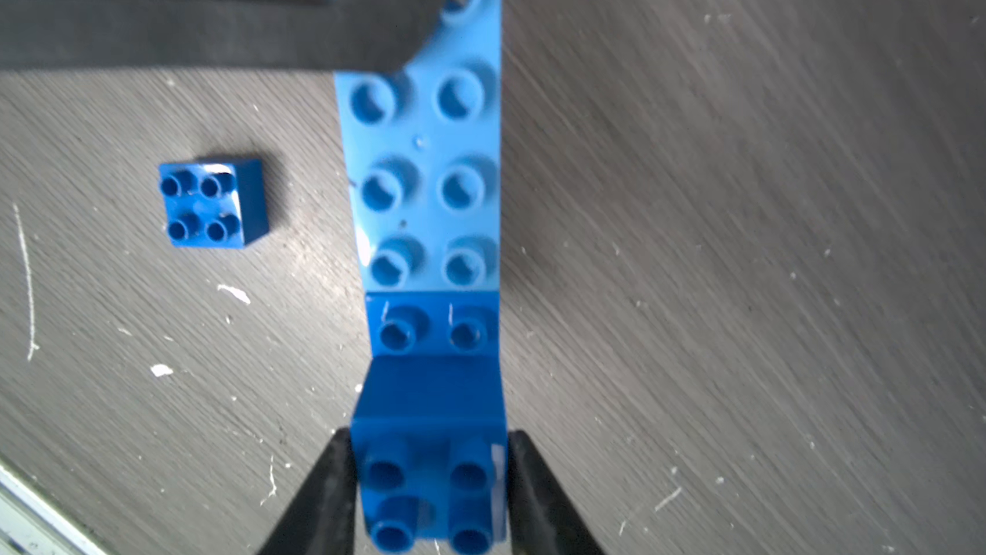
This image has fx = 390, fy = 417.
If a laser pointer held at the wider light blue brick at (x=419, y=120) put its dot on the small blue brick at (x=214, y=197), in which direction across the image was it shining, right or left?
Answer: Left.
With depth measured from the camera, does `depth(the wider light blue brick at (x=419, y=120)) < depth(the small blue brick at (x=214, y=197))` hold?
Answer: Yes.
Suppose a toy car drives from the small blue brick at (x=214, y=197) straight to the photo's right side. Does it have to cross the middle of the photo?
Answer: Yes.
